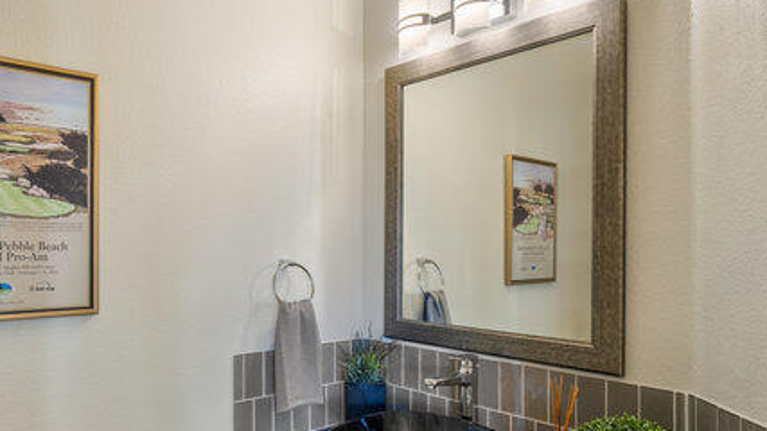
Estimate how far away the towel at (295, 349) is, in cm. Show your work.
Edges: (297, 300), (299, 407)
True size ~ 35.9 cm
Size in pixels = sqrt((299 - 297)**2 + (407 - 300)**2) = 107 px
Focal length ~ 550 px
Distance from the camera = focal length * true size / size in pixels = 550 * 35.9 / 107 = 184.5 cm
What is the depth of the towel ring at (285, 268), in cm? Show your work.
Edges: (272, 281), (314, 281)
True size ~ 14.2 cm
Size in pixels = 314 - 272 = 42 px
Distance from the camera = focal length * true size / size in pixels = 550 * 14.2 / 42 = 186.0 cm
